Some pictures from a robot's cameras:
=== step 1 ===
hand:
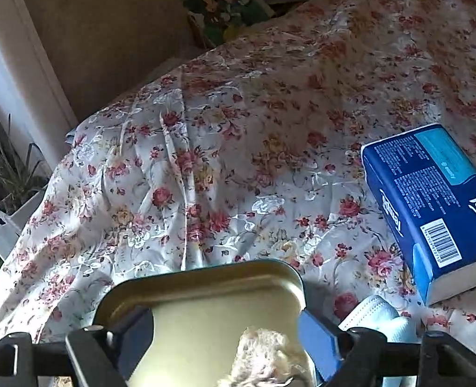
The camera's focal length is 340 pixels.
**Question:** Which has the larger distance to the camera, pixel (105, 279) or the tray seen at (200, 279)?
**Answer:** pixel (105, 279)

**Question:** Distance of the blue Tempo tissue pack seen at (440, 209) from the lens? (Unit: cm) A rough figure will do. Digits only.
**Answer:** 25

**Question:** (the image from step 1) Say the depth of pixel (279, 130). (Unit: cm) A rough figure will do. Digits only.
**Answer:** 42

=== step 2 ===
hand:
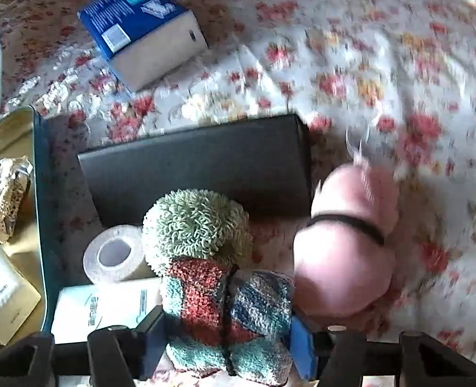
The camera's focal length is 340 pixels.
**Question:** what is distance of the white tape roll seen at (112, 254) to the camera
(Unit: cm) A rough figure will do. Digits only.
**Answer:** 23

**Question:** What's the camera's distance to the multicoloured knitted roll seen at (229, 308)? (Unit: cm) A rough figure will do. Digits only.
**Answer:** 12

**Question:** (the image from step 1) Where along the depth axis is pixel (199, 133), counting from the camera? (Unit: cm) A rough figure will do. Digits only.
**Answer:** 41

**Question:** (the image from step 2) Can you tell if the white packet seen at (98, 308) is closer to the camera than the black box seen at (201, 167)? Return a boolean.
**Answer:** true

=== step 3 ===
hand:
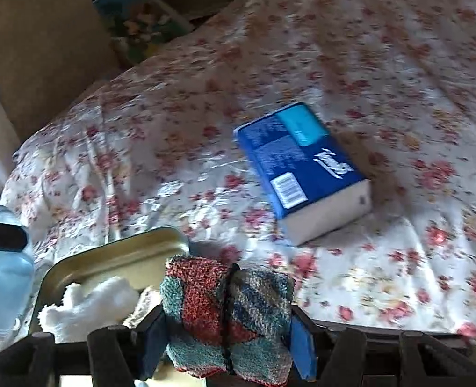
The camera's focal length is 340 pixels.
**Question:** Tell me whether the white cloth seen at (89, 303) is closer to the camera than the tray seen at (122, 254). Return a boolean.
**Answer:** true

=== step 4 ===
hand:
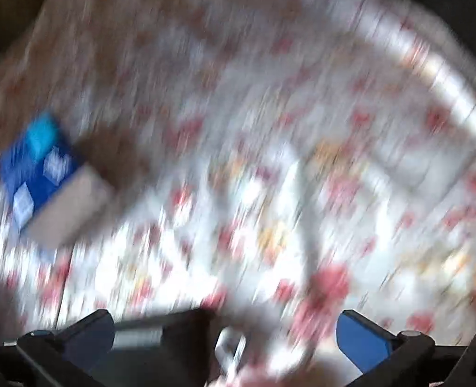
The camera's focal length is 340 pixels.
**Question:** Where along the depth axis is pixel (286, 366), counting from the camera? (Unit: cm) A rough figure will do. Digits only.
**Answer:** 19

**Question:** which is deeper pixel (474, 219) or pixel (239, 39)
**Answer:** pixel (239, 39)

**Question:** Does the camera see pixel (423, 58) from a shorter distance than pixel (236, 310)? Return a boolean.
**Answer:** false

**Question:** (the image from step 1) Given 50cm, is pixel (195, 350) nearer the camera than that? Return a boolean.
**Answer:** true

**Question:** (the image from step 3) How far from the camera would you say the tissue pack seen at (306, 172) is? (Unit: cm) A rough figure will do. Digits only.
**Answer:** 34

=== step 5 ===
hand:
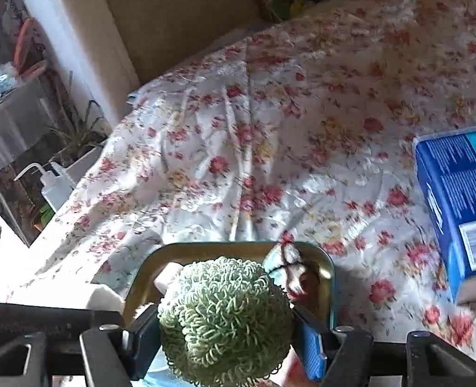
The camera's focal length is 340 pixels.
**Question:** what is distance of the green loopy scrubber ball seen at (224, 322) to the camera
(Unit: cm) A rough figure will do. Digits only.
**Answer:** 11

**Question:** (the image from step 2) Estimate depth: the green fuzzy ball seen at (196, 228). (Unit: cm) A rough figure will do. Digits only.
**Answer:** 18

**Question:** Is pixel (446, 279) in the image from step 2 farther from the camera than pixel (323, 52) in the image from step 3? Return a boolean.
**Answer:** false

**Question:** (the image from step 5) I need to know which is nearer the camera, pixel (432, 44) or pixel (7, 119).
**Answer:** pixel (432, 44)

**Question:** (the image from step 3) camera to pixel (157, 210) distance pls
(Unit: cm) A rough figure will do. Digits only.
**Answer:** 45

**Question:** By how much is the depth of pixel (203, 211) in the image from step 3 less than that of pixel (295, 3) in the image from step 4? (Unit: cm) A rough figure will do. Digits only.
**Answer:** 12

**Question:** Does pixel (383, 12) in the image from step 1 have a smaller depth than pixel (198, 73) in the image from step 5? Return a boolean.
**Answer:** false

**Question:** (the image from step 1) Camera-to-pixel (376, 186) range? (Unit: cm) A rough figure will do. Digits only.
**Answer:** 33

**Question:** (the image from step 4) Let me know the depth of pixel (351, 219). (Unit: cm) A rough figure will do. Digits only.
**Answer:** 23

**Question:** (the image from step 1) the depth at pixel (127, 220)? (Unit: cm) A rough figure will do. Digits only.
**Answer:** 42

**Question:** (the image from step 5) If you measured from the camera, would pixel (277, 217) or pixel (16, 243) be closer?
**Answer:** pixel (277, 217)

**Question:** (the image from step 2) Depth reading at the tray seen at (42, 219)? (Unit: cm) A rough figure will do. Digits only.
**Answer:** 25

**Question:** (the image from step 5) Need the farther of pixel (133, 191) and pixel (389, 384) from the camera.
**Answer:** pixel (133, 191)

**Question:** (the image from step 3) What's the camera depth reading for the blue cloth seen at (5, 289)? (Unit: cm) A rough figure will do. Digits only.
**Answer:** 18

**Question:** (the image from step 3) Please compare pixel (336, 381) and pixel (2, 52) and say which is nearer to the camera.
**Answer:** pixel (336, 381)

